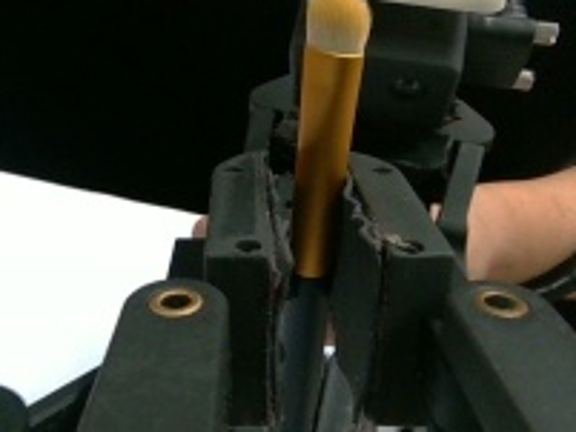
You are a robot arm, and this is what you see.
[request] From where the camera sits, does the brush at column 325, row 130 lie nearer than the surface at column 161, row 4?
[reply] yep
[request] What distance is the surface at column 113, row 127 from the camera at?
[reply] 129.4 centimetres
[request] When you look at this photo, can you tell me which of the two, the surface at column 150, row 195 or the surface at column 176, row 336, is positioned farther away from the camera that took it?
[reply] the surface at column 150, row 195
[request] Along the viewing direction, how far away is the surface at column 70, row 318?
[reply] 38.9 centimetres
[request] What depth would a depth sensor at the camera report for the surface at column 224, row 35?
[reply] 120.0 centimetres
